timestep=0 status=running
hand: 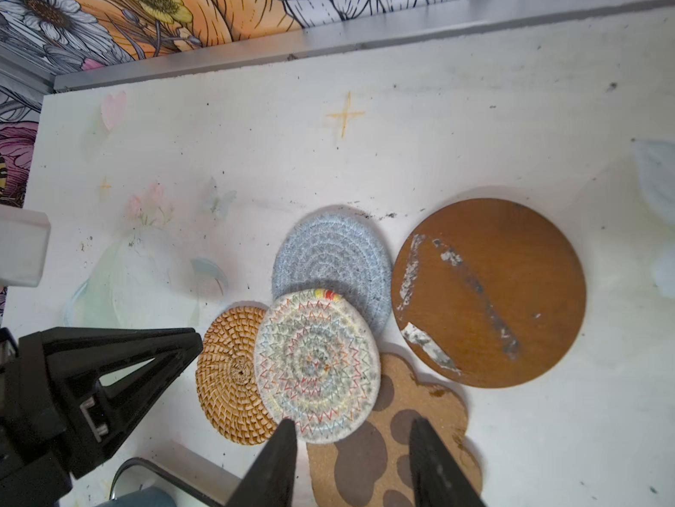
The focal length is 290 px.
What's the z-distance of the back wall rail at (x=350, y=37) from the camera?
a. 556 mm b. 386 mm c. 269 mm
c
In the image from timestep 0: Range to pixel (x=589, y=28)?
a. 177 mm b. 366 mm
a
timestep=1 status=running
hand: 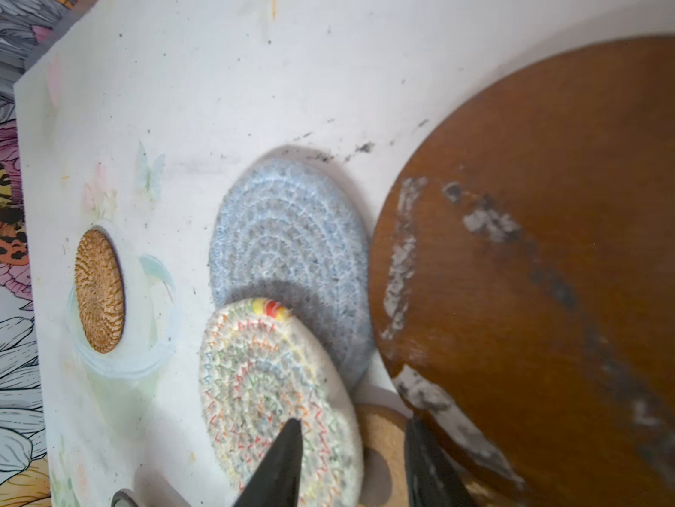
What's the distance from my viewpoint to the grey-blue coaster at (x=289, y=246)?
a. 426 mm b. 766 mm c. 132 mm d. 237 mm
c
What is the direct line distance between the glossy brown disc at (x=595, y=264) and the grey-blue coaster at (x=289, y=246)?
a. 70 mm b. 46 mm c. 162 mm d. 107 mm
d
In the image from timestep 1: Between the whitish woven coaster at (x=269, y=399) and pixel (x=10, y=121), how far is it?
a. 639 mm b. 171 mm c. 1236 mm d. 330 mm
a
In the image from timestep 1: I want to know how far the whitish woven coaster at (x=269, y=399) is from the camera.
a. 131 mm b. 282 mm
a
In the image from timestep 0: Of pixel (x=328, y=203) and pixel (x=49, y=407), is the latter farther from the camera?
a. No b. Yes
a
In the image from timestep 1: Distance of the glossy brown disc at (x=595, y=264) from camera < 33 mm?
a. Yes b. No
b
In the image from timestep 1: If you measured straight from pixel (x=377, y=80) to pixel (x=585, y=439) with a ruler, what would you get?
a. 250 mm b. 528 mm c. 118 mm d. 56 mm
c
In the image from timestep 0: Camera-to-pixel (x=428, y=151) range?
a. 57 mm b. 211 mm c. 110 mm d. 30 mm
b
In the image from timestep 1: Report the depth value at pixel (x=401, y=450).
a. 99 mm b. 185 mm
a
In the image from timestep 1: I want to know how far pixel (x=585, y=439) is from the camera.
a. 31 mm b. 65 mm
b
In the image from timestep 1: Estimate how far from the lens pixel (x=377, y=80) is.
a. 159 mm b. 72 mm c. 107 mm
c
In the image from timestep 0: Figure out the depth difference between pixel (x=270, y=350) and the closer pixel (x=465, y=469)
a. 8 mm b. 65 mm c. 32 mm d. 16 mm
b
